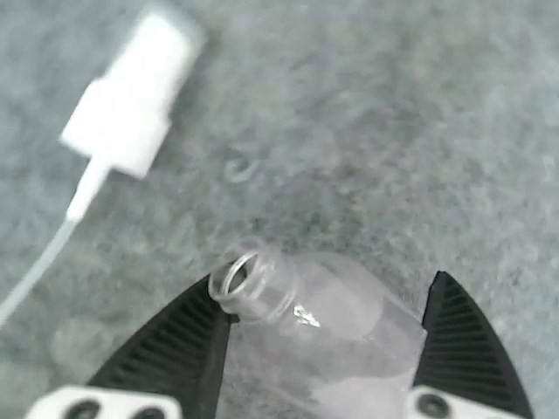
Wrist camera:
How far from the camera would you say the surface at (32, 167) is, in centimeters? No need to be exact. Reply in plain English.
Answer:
Looking through the camera, the surface at (32, 167) is about 11 cm away.
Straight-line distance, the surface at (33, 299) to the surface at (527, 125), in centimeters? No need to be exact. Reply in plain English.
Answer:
A straight line from the surface at (33, 299) to the surface at (527, 125) would be 19 cm long.
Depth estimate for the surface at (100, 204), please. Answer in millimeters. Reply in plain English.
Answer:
Measured from the camera, the surface at (100, 204) is 121 mm away.
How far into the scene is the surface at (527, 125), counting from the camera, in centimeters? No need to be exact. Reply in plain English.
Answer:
From the viewpoint of this photo, the surface at (527, 125) is 17 cm away.
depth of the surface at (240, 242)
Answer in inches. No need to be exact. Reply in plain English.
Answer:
Seen from the camera, the surface at (240, 242) lies at a depth of 5 in.
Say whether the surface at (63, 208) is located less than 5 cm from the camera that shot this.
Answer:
Nope.
